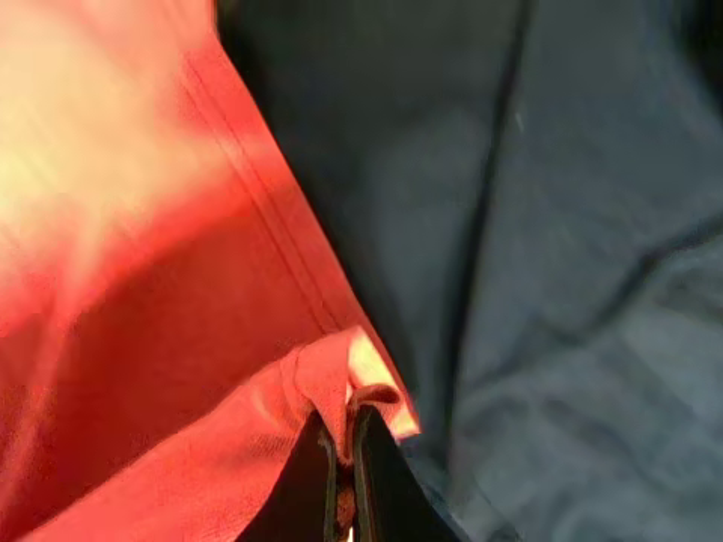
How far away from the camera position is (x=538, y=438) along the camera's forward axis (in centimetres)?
20.6

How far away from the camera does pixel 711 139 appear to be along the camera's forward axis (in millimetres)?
186

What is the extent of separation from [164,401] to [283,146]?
0.370ft

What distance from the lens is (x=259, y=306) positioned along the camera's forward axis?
0.628 feet

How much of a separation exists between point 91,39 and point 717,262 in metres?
0.253

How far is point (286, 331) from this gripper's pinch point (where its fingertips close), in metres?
0.102

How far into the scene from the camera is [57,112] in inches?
6.98

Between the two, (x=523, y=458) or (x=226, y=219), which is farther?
(x=523, y=458)

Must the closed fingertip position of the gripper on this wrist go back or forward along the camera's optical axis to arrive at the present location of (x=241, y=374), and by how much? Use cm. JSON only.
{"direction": "forward", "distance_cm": 9.8}

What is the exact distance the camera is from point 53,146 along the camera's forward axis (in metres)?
0.179

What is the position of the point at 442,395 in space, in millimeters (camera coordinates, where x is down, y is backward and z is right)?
(54, -215, 35)

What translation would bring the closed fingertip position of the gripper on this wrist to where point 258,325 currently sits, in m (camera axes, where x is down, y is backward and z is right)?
(-0.013, -0.097, -0.037)

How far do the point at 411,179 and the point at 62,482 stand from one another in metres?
0.189

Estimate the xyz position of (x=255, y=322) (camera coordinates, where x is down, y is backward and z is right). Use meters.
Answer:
(0.020, -0.191, -0.042)

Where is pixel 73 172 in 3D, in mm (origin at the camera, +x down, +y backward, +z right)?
(-38, -181, -110)

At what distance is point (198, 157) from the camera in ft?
0.600

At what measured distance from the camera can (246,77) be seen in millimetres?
190

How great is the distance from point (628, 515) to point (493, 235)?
133 mm

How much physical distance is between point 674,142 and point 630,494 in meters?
0.144

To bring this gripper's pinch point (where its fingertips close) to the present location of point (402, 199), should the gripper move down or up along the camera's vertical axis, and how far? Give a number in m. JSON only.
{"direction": "up", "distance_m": 0.064}

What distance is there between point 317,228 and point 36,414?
13.7cm

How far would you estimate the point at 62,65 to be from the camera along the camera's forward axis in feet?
0.576

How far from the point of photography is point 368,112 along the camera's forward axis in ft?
0.639
